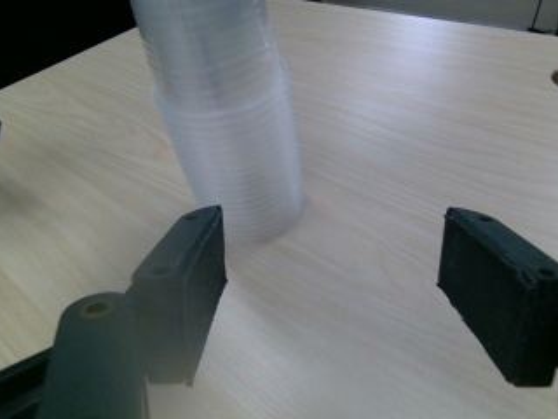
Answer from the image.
From the lens, point [253, 311] is about 210 millimetres away.
How much farther point [476, 379] is than point [510, 330] from the camera: 97 millimetres.
From the lens, point [349, 215] is about 249 millimetres away.
Between point [414, 208] and point [389, 61], the object deeper in the scene is point [389, 61].
Point [408, 42] appears at a camera distance of 412 millimetres.
The real-world distance between point [510, 330] and point [414, 208] is approximately 180 millimetres.
A string stretched from point [349, 215] to point [476, 379] would measure 118 millimetres.
